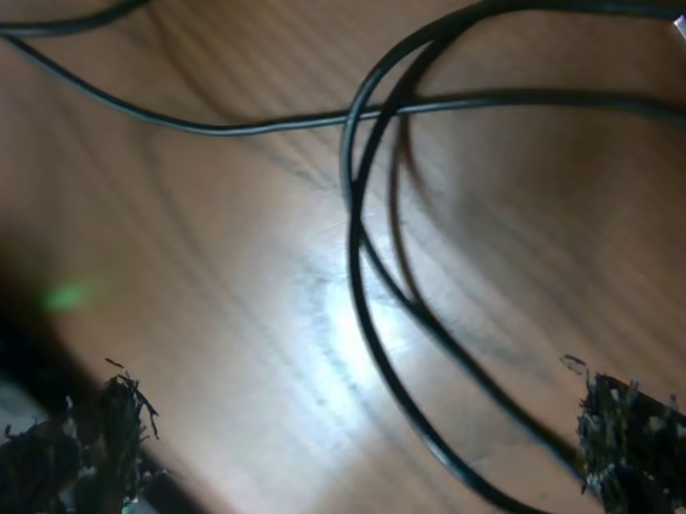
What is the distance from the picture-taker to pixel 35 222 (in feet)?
0.93

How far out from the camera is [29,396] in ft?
0.93

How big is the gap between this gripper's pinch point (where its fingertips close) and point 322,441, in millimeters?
147

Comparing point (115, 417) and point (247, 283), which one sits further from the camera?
point (247, 283)

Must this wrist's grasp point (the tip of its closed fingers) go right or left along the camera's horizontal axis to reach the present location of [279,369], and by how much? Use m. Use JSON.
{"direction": "left", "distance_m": 0.033}

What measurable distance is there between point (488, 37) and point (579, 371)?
0.13 metres

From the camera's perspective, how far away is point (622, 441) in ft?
0.24

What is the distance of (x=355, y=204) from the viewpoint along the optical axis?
0.633 ft

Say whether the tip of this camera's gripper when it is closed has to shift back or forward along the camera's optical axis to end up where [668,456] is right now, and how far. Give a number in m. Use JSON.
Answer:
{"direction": "back", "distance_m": 0.031}

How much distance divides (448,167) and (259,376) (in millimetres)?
140

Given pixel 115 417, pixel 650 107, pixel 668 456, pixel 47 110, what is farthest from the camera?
pixel 47 110

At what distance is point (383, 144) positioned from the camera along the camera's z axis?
182mm

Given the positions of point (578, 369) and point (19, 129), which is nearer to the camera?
point (578, 369)

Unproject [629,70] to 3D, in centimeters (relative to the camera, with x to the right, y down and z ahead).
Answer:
(9.1, -5.9, 14.4)

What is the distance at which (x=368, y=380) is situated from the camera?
0.692ft

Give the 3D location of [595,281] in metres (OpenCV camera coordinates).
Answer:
(0.090, 0.009, 0.162)

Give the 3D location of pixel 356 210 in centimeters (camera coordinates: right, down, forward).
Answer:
(0.6, -1.9, 19.3)

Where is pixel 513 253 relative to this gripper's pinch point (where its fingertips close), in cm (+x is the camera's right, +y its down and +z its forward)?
(6.2, -3.6, 7.7)

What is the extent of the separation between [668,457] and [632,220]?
11.1cm

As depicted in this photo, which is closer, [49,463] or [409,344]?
[49,463]

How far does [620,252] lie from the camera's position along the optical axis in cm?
15.7

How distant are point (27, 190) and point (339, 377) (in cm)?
21.9

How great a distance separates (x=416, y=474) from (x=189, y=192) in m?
0.17

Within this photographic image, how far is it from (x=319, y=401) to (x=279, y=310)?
0.05m

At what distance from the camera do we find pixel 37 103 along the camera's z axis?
257 millimetres

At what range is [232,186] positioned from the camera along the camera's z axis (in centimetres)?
21.7

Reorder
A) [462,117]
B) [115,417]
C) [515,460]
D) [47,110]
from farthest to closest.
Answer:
[47,110], [515,460], [462,117], [115,417]
